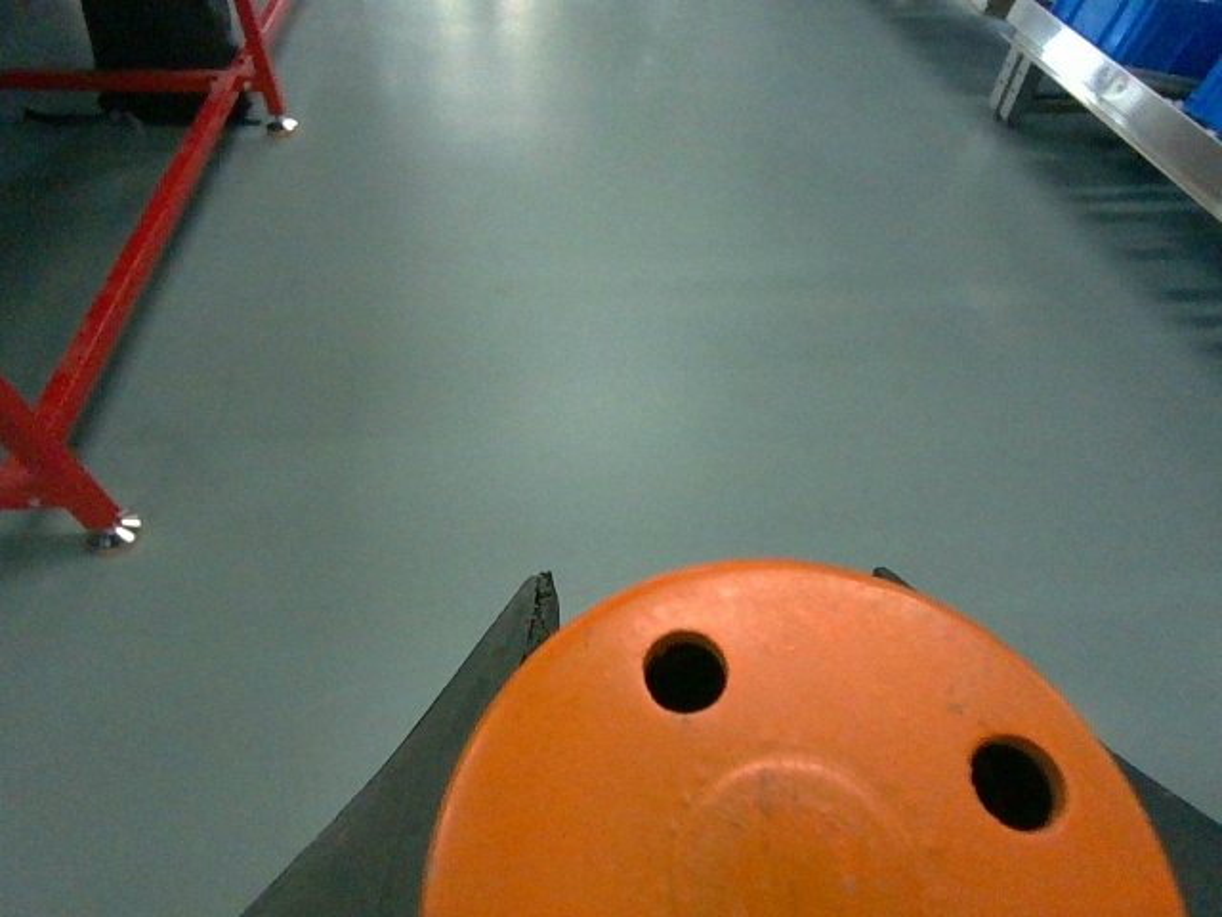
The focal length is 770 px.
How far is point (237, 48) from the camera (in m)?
2.060
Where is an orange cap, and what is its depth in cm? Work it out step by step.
Position in the image: (802, 765)
Edges: (470, 738), (1095, 738)
Span in pixels = 1095 − 470 = 625 px
True span ≈ 5.9 cm
Distance from the camera = focal length × true span / span in pixels = 770 × 5.9 / 625 = 7.3 cm
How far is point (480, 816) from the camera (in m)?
0.069
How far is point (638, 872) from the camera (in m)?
0.064
